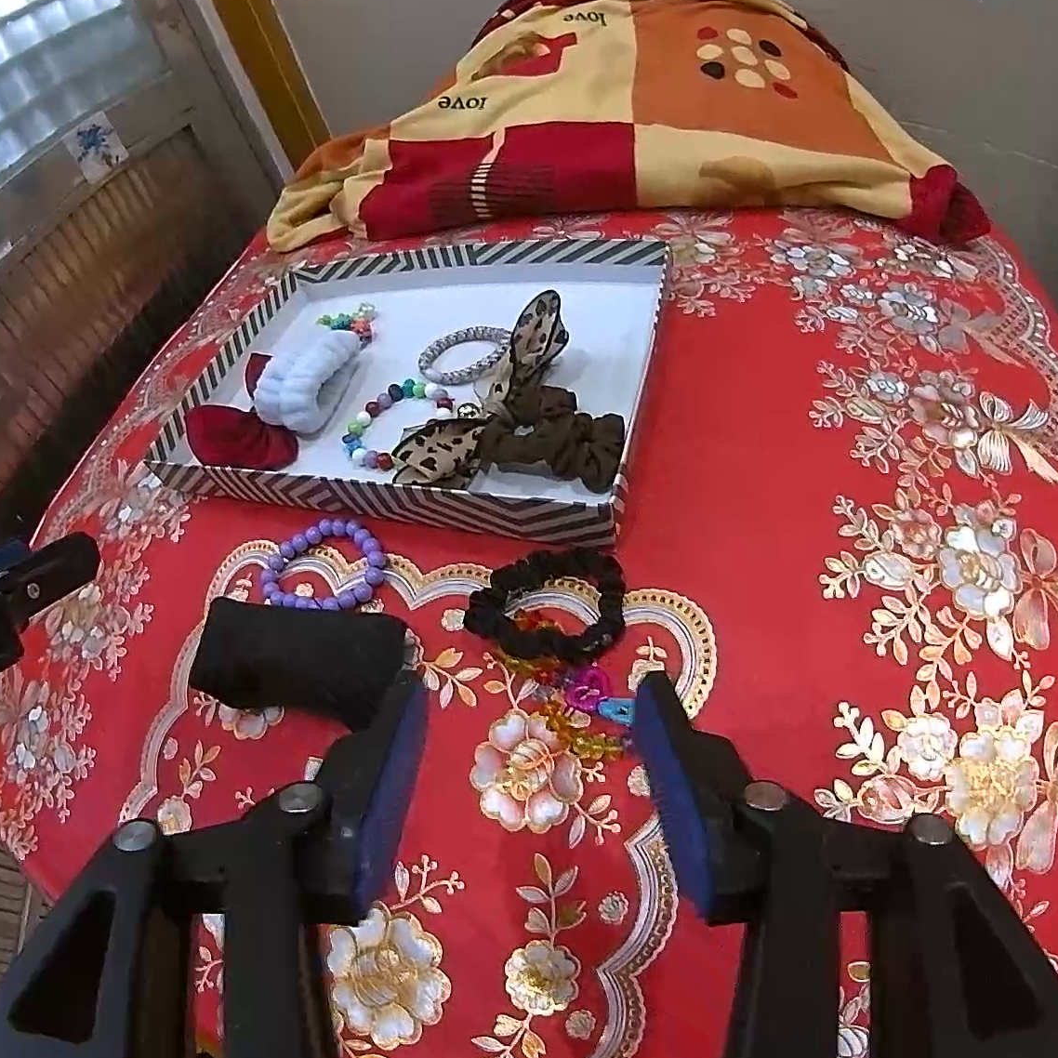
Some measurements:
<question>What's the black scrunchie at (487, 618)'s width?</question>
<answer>Around 67 millimeters across.</answer>
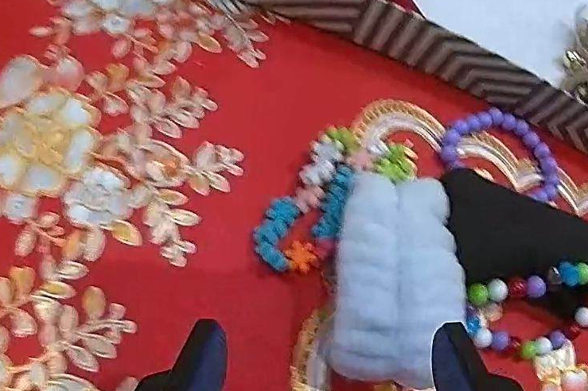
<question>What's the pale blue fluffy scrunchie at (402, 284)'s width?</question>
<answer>Around 47 millimeters across.</answer>
